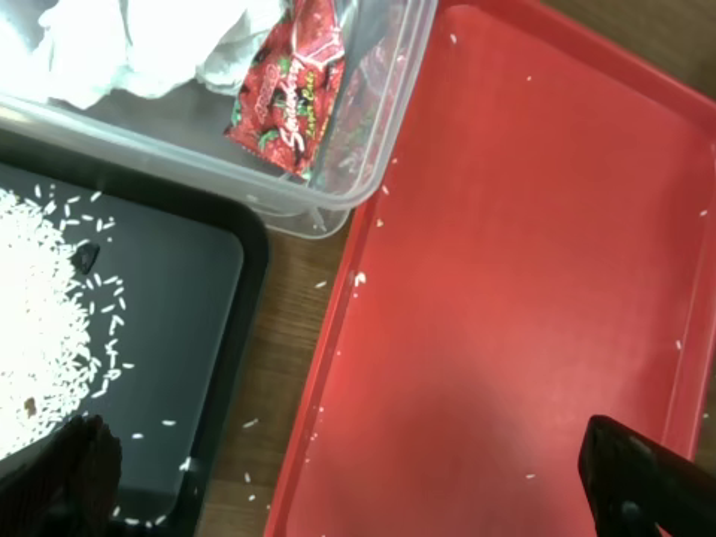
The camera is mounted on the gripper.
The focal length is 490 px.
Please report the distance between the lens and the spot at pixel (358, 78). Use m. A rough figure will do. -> 0.27
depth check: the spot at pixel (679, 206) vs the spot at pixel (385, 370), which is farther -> spot at pixel (679, 206)
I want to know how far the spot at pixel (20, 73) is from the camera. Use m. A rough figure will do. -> 0.24
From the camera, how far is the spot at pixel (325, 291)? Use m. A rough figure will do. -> 0.29
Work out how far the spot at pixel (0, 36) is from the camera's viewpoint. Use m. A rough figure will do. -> 0.24
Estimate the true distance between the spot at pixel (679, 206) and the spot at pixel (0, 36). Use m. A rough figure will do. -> 0.46
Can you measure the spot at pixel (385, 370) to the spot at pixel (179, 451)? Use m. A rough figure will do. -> 0.13
